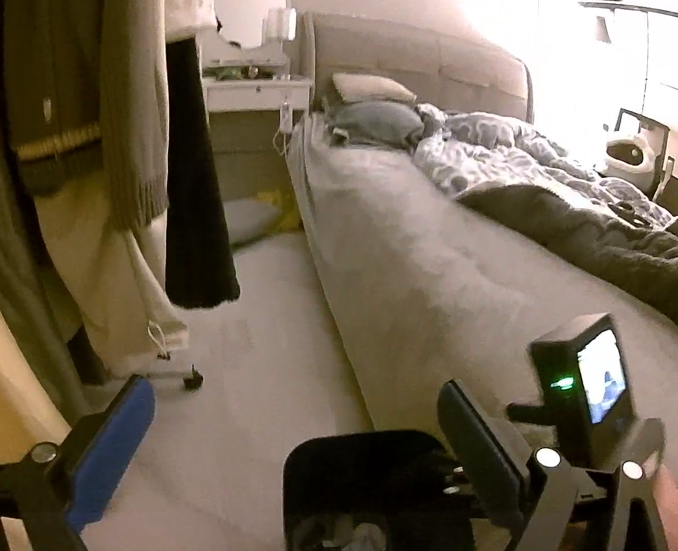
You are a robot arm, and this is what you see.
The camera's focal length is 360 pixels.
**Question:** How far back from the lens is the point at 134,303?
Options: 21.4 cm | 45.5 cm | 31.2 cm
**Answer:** 45.5 cm

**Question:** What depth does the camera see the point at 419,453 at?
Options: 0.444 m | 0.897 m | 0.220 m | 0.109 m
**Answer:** 0.444 m

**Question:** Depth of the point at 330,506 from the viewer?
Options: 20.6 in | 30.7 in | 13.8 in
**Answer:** 20.6 in

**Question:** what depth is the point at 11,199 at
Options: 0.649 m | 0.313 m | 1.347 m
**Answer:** 0.313 m

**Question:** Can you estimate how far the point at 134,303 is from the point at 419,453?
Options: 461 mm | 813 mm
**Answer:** 461 mm

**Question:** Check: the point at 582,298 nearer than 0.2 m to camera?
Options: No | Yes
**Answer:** No

